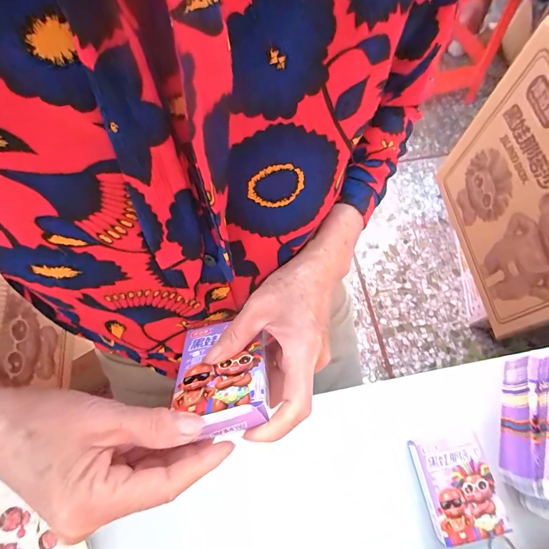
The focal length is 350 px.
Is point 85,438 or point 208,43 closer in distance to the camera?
point 208,43

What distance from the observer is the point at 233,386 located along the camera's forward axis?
0.757 feet

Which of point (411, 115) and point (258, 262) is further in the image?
point (411, 115)

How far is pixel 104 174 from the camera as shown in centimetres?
19.6

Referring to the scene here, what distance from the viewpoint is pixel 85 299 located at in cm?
25.2

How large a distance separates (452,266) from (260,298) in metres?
1.061

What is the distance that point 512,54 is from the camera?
1328 millimetres

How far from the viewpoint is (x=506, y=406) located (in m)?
0.375

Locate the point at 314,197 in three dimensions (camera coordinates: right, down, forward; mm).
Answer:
(27, -52, 235)

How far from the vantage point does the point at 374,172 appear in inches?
12.22

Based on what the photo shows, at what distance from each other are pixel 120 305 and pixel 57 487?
5.07 inches

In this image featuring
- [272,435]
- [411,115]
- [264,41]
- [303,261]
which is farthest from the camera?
[411,115]

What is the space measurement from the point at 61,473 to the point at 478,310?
110.3cm

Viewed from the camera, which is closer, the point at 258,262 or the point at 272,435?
the point at 272,435

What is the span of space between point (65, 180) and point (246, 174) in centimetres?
10.1

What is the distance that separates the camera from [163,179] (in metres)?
0.205

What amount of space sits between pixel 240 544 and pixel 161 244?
34.1 cm

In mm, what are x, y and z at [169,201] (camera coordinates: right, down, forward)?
(-65, -45, 217)

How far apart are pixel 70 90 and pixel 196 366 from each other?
0.593ft

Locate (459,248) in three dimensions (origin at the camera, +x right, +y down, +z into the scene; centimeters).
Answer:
(60.7, -8.4, 113.5)

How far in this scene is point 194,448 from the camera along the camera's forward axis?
224 mm

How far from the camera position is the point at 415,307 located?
1.086 m

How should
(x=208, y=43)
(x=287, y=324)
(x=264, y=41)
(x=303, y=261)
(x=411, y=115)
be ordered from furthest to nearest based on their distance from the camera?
(x=411, y=115), (x=303, y=261), (x=287, y=324), (x=264, y=41), (x=208, y=43)
